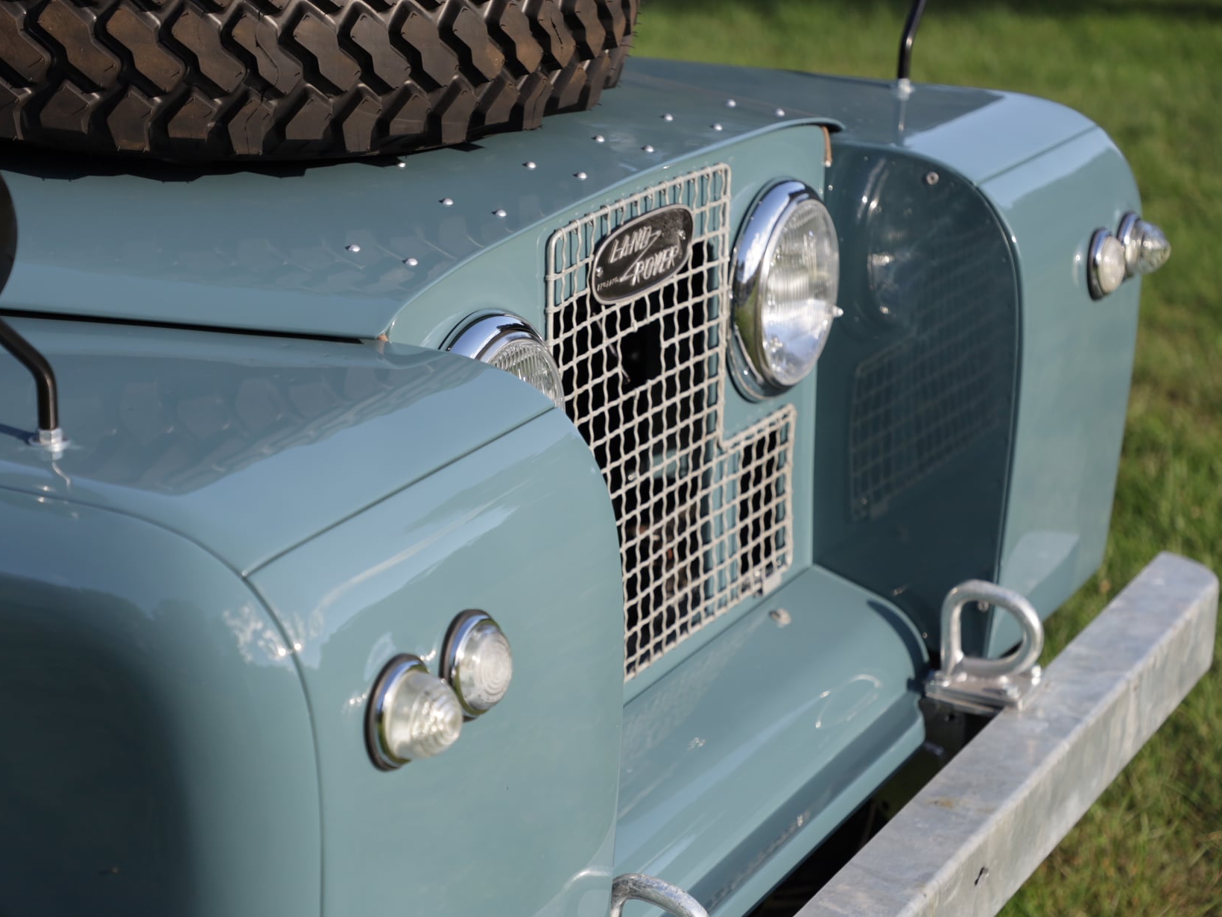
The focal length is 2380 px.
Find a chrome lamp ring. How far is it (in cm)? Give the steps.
Position in the image: (752, 284)
Opposite edges: (744, 394), (773, 185)
Size in the image = sqrt((773 - 744)**2 + (394 - 185)**2) = 211 px
Actual size ~ 19.0 cm
Depth = focal length * actual size / size in the image = 2380 * 19.0 / 211 = 214.3 cm
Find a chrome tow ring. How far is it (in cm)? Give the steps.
Position in the image: (978, 670)
Opposite edges: (977, 712), (997, 586)
Size in the image = sqrt((997 - 977)**2 + (712 - 586)**2) = 128 px
Actual size ~ 12.0 cm
Depth = focal length * actual size / size in the image = 2380 * 12.0 / 128 = 223.1 cm
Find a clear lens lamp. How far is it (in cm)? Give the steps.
Position in the image: (783, 289)
Opposite edges: (766, 394), (798, 182)
Size in the image = sqrt((798 - 766)**2 + (394 - 182)**2) = 214 px
Actual size ~ 19.5 cm
Depth = focal length * actual size / size in the image = 2380 * 19.5 / 214 = 216.9 cm
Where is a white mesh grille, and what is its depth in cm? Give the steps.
Position in the image: (673, 423)
Opposite edges: (630, 200), (708, 619)
Size in the image = sqrt((708 - 630)**2 + (619 - 200)**2) = 426 px
Actual size ~ 38.0 cm
Depth = focal length * actual size / size in the image = 2380 * 38.0 / 426 = 212.3 cm
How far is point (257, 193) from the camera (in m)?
1.913
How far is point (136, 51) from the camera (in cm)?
180.6
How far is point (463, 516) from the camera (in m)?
1.600
